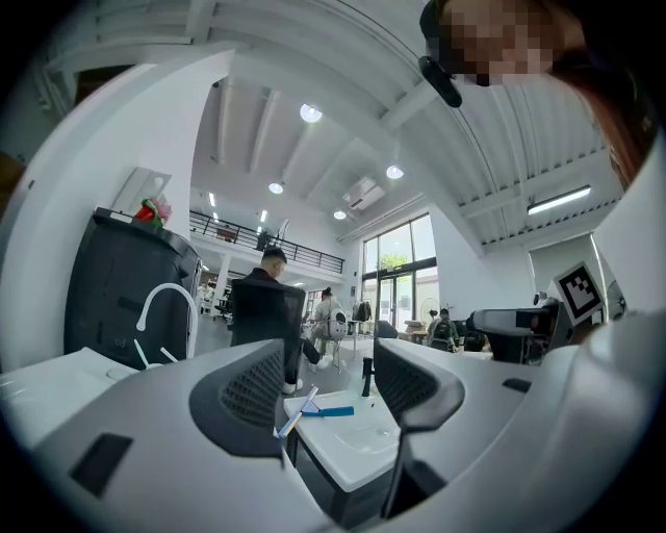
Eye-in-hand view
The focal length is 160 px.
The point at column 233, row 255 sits 5.68 metres from the camera.
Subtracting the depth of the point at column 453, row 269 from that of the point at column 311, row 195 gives 3.08 metres.
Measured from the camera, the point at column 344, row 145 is 4.64 metres away.
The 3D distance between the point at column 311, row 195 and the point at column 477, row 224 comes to 6.38 metres.
